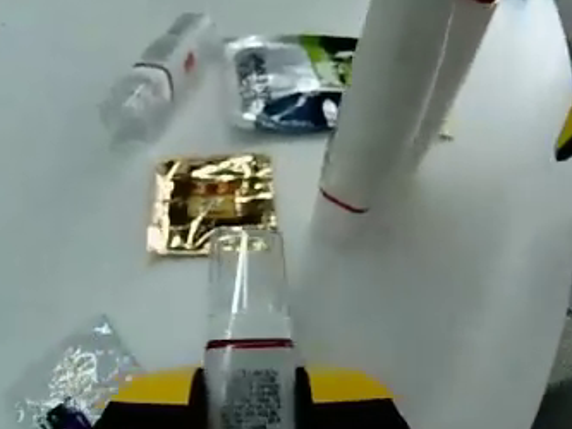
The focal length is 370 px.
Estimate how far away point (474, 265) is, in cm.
16.9
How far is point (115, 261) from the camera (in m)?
0.171
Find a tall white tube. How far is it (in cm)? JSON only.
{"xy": [401, 14], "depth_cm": 7.6}
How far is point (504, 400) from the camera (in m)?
0.127
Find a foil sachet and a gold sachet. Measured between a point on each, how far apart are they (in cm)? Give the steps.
Foil sachet: pixel (73, 380), depth ~ 13.7 cm
Gold sachet: pixel (212, 203), depth ~ 18.8 cm
Difference across the image ~ 9.9 cm
Depth difference = 18.8 - 13.7 = 5.1 cm
Total distance = sqrt(difference across the image**2 + depth difference**2) = sqrt(9.9**2 + 5.1**2) = 11.1 cm
